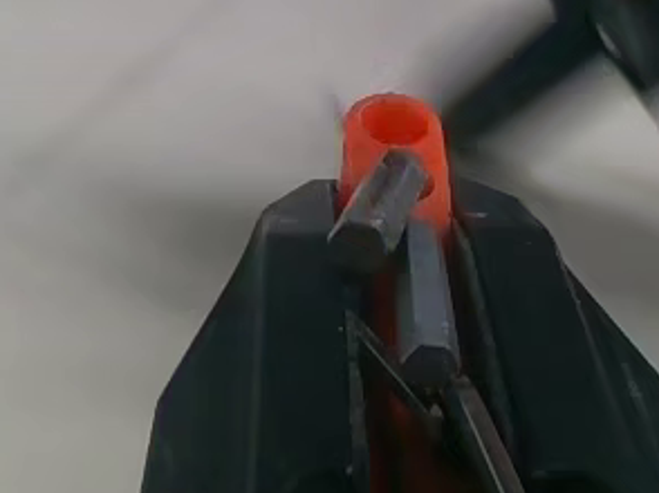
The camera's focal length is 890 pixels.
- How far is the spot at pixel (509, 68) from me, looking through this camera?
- 27.3 cm.
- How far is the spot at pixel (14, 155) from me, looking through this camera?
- 32.3 cm.
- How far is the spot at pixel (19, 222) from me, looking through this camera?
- 29.8 cm.
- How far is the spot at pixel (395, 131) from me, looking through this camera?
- 8.6 cm.
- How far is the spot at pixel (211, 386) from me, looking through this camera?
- 6.6 cm.
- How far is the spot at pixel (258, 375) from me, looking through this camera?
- 6.4 cm.
